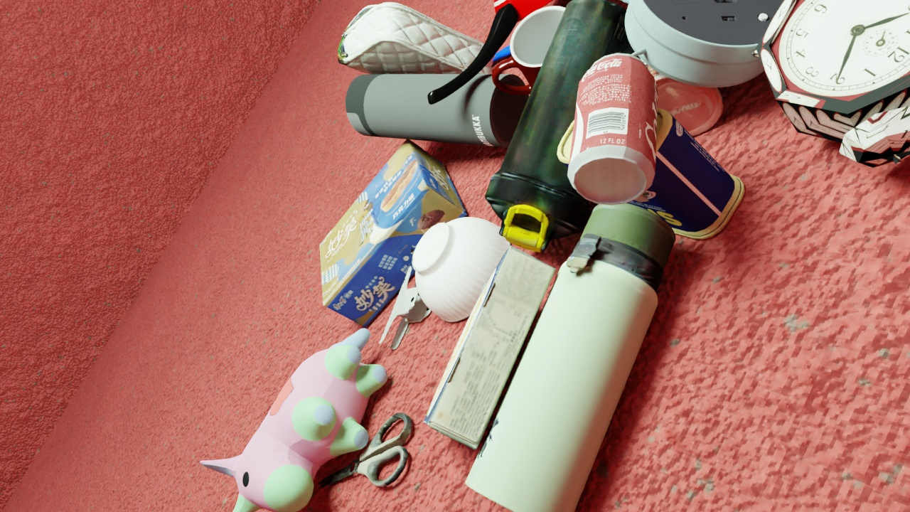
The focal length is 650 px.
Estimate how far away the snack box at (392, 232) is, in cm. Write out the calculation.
Opposite edges: (444, 166), (325, 305)
Real span across the view ≈ 23.9 cm
Span in pixels = √((444 - 325)² + (305 - 166)²) = 183 px
Distance = focal length · real span / span in pixels = 650 · 23.9 / 183 = 84.9 cm
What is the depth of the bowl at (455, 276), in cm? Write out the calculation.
Opposite edges: (486, 220), (432, 312)
Real span across the view ≈ 11.4 cm
Span in pixels = √((486 - 432)² + (312 - 220)²) = 107 px
Distance = focal length · real span / span in pixels = 650 · 11.4 / 107 = 69.3 cm
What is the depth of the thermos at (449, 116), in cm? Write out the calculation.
Opposite edges: (345, 98), (521, 113)
Real span across the view ≈ 22.1 cm
Span in pixels = √((521 - 345)² + (113 - 98)²) = 177 px
Distance = focal length · real span / span in pixels = 650 · 22.1 / 177 = 81.2 cm
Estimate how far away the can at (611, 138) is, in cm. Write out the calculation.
Opposite edges: (616, 53), (612, 204)
Real span across the view ≈ 10.0 cm
Span in pixels = √((616 - 612)² + (204 - 53)²) = 151 px
Distance = focal length · real span / span in pixels = 650 · 10.0 / 151 = 43.0 cm
